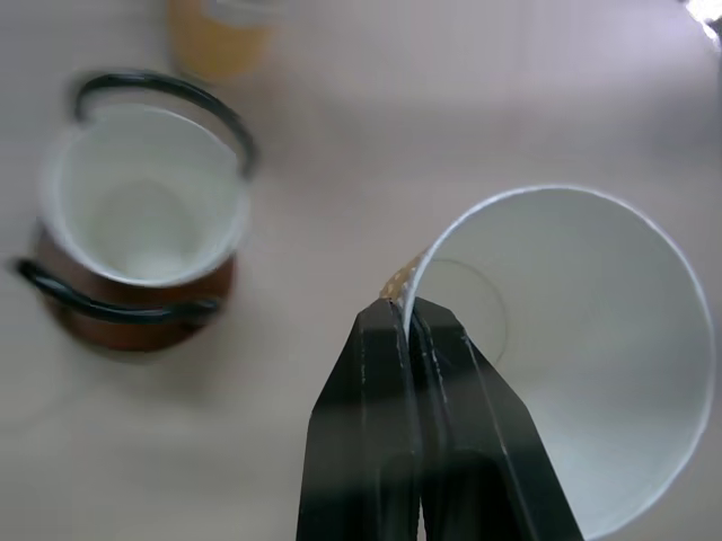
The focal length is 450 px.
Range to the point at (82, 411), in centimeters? about 23.3 cm
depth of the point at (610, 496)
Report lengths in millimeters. about 90 mm
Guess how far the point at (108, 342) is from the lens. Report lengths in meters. about 0.239 m
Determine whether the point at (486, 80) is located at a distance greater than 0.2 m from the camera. yes
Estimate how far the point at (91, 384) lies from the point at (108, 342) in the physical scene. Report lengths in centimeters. about 2.4 cm
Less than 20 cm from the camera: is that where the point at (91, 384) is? no
